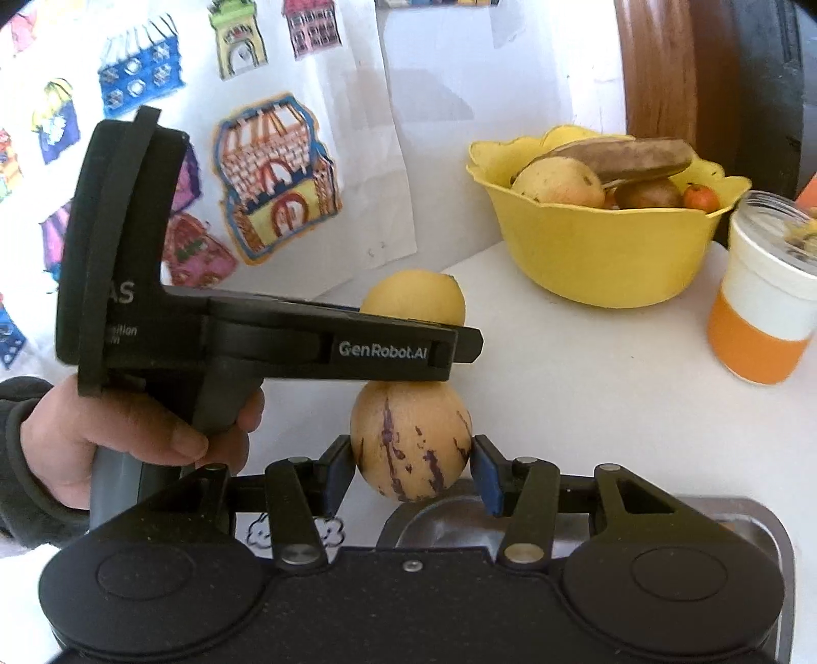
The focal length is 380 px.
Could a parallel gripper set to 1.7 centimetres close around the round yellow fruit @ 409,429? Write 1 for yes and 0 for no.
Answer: 0
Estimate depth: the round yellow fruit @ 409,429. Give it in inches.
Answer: Around 4.7 inches.
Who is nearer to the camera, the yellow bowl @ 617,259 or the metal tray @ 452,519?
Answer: The metal tray.
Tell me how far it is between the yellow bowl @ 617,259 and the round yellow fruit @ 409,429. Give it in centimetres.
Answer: Around 17.1 centimetres.
